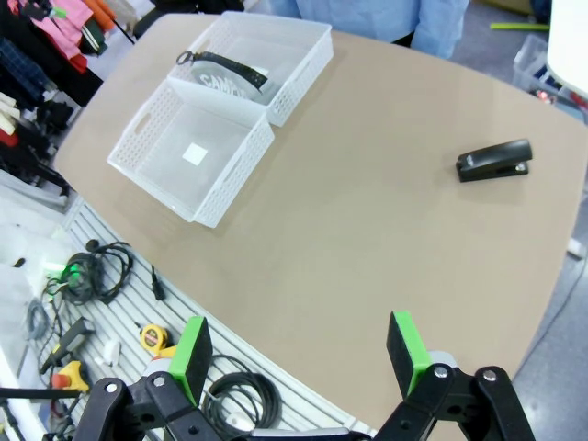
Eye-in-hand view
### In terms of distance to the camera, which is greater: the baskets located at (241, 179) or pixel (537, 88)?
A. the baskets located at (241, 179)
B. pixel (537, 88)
B

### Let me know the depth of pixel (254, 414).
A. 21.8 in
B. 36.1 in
A

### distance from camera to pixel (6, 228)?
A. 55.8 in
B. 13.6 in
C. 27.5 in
A

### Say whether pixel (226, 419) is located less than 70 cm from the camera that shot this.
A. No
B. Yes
B

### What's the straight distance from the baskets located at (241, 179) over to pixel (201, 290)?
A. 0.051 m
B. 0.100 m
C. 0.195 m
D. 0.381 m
C

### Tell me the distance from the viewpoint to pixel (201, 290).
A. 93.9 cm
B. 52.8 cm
B

